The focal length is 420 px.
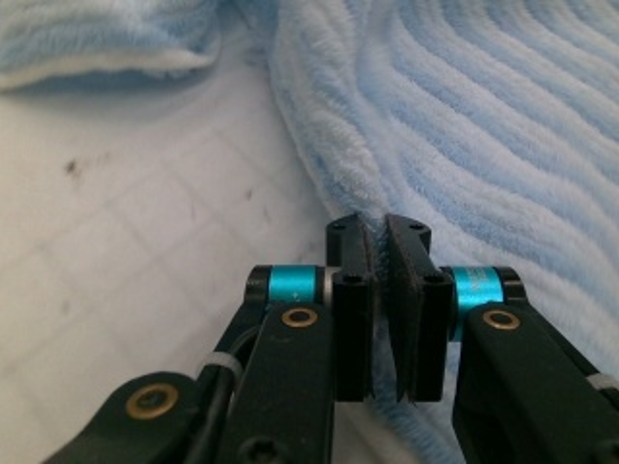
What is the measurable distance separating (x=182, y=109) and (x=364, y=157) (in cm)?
7.0

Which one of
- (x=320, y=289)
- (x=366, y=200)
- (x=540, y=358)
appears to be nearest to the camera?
(x=540, y=358)

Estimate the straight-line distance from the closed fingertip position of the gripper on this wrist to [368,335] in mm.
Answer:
38

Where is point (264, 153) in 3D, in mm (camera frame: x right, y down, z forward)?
(-14, -25, 134)

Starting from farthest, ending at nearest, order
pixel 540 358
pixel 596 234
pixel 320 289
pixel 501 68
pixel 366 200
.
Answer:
pixel 501 68 > pixel 596 234 > pixel 366 200 > pixel 320 289 > pixel 540 358

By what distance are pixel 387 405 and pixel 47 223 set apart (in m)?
0.101

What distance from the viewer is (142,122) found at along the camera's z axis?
0.452 ft

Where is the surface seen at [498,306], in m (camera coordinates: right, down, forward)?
(0.033, 0.013, 0.071)

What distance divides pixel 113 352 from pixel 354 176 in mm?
71

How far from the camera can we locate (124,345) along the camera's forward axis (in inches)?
4.05

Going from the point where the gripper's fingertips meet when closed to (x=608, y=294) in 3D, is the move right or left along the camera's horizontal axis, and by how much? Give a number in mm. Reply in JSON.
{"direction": "right", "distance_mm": 70}

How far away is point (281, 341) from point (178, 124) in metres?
0.098

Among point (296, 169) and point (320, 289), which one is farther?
point (296, 169)

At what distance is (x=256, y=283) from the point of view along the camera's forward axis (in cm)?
8.3

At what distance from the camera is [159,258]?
0.376 ft

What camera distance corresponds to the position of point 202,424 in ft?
0.183

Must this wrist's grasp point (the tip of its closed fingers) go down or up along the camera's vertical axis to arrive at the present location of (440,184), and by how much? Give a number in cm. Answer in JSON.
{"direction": "up", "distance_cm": 2.3}

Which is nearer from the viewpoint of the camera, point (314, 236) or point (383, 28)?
point (314, 236)

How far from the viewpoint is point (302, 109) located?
0.119 metres

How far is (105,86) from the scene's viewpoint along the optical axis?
5.71 inches

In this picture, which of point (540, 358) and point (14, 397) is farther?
point (14, 397)

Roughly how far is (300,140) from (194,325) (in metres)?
0.063

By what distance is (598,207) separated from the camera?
0.430 ft

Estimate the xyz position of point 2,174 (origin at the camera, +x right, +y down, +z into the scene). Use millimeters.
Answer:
(-88, -16, 125)

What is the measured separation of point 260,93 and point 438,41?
7.7cm

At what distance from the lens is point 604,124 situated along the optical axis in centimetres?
15.0

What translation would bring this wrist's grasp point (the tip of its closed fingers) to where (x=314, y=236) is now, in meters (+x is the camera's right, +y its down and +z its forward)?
(-0.015, -0.006, 0.001)
